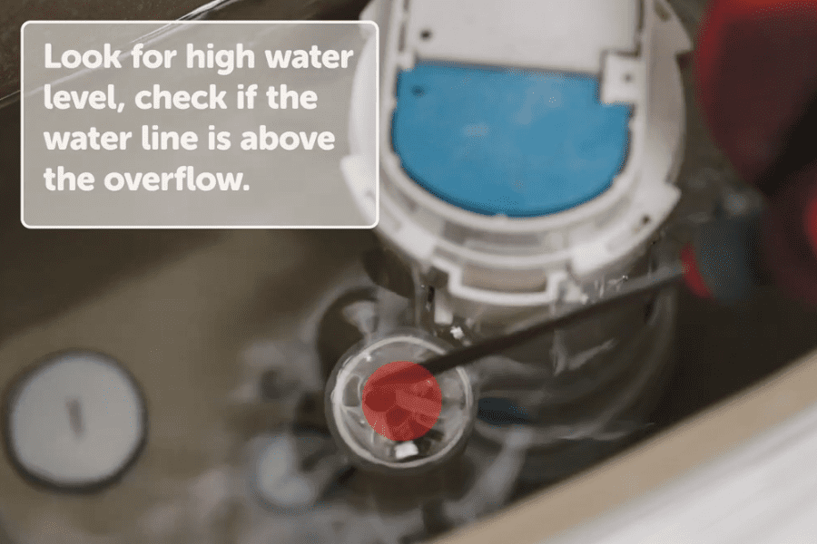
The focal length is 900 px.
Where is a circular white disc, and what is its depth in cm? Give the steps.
Position in the image: (76, 421)
Endpoints: (14, 459), (134, 384)
Span in pixels = √((134 − 14)² + (459 − 384)²) = 142 px
Physical span ≈ 3.5 cm
Depth = focal length × physical span ÷ span in pixels = 900 × 3.5 ÷ 142 = 22.2 cm
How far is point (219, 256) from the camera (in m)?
0.23
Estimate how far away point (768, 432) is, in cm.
15.0
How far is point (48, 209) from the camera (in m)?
0.22
